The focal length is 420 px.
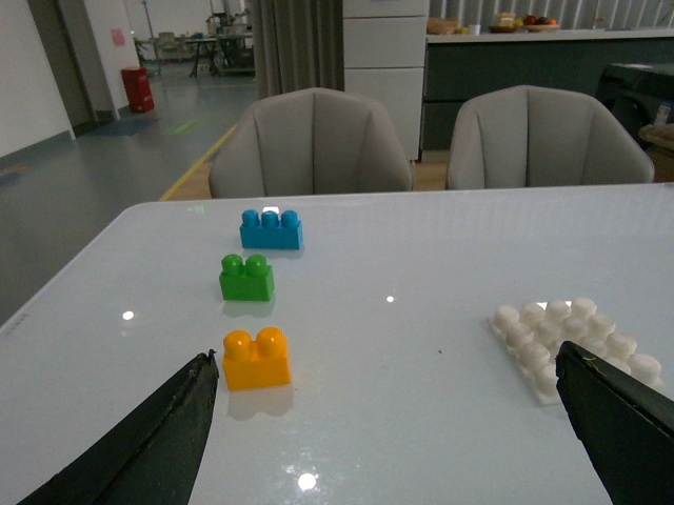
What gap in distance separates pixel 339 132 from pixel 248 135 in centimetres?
22.2

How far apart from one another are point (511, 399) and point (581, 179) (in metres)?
0.923

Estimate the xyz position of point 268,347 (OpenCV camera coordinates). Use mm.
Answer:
(-66, 86, 404)

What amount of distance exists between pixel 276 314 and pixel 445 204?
1.479 feet

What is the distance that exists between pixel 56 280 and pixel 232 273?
0.977 ft

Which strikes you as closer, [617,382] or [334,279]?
[617,382]

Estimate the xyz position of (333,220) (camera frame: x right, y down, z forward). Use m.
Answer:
(-0.007, -0.070, 0.774)

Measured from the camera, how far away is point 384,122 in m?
1.026

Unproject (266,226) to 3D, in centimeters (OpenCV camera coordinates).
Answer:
(-11.0, -5.0, 65.9)

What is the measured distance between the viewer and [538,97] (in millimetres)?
1075

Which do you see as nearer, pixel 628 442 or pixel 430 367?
pixel 628 442

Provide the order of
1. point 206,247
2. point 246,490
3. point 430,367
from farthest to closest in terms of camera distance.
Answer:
point 206,247, point 430,367, point 246,490

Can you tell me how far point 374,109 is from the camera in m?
1.022

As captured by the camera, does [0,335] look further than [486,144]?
No

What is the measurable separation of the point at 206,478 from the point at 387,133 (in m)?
0.863

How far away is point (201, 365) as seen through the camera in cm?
9.1

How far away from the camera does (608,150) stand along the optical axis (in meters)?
1.061

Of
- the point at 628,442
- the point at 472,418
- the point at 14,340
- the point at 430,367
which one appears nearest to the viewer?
the point at 628,442

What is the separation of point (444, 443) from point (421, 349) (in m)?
0.119

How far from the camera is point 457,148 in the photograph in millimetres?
1037

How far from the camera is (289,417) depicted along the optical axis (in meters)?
0.392

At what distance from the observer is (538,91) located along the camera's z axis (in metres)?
1.074

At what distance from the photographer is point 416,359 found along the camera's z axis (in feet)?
1.494
